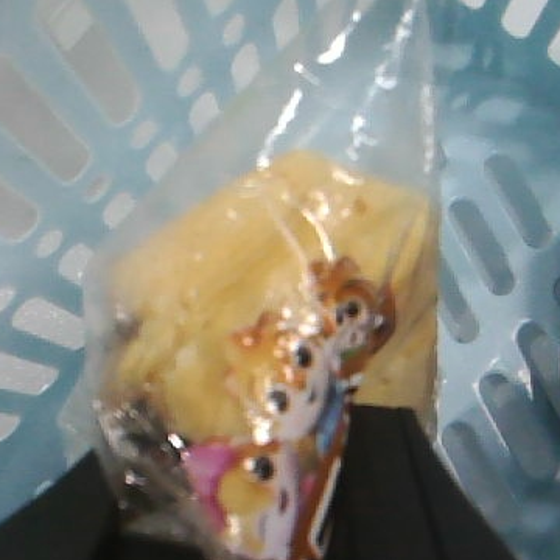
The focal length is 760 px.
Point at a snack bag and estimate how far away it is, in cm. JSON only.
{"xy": [262, 297], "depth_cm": 10.3}
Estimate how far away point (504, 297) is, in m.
0.278
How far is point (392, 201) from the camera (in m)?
0.124
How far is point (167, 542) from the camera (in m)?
0.088
